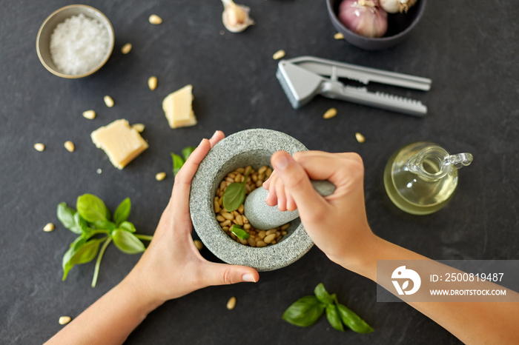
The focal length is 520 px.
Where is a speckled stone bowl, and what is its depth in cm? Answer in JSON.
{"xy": [210, 182], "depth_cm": 47.3}
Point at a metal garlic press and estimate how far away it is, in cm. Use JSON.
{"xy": [329, 84], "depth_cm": 57.1}
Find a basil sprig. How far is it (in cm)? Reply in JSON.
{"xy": [97, 232], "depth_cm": 56.5}
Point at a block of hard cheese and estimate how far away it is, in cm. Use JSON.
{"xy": [119, 142], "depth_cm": 57.4}
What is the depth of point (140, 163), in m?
0.587
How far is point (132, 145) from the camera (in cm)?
57.5
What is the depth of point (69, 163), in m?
0.589
